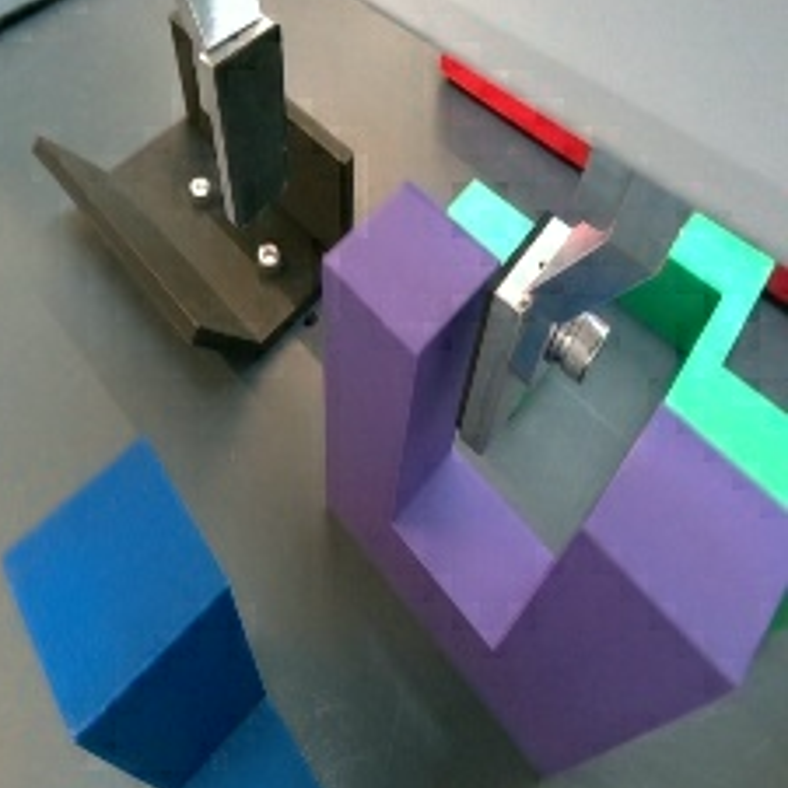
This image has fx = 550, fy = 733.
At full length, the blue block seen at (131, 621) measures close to 0.06 metres.
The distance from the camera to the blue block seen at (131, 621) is 0.09 metres.
